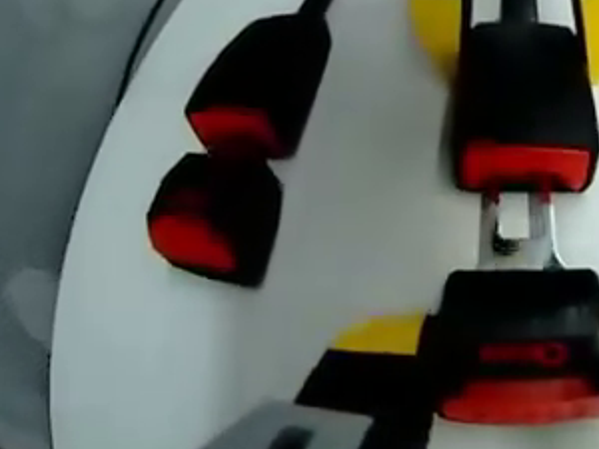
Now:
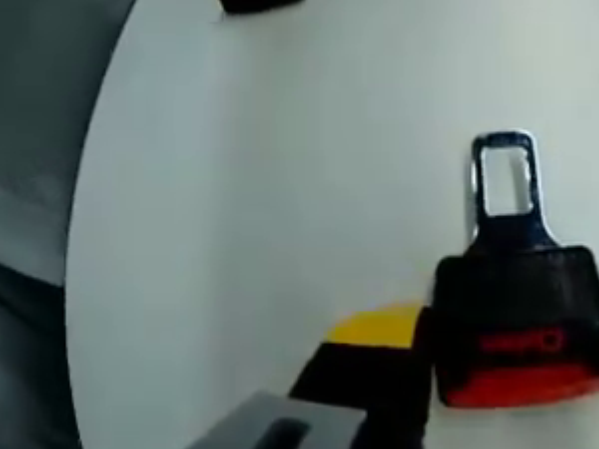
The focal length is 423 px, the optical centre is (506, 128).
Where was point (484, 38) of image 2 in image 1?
hidden
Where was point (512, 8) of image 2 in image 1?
hidden
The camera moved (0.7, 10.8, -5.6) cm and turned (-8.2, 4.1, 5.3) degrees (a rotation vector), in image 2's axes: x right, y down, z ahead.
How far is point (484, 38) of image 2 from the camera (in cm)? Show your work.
Same point in image 1: hidden, so can't triangulate
Depth ~ 17.8 cm
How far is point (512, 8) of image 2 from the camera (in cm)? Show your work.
Same point in image 1: hidden, so can't triangulate
Depth ~ 18.7 cm
